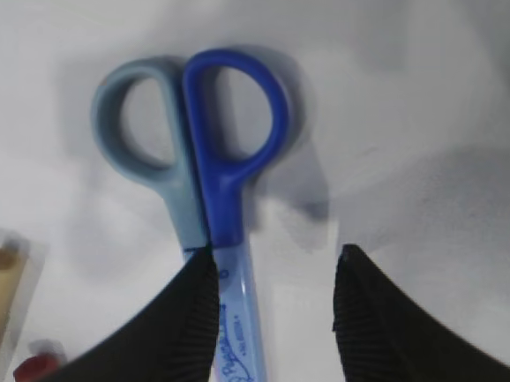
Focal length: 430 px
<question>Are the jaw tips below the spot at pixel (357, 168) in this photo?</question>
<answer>Yes.</answer>
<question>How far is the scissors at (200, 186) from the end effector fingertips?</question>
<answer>About 0.029 metres straight-line.</answer>
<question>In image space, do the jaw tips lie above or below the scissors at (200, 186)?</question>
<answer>In the picture, the jaw tips are below the scissors at (200, 186).</answer>
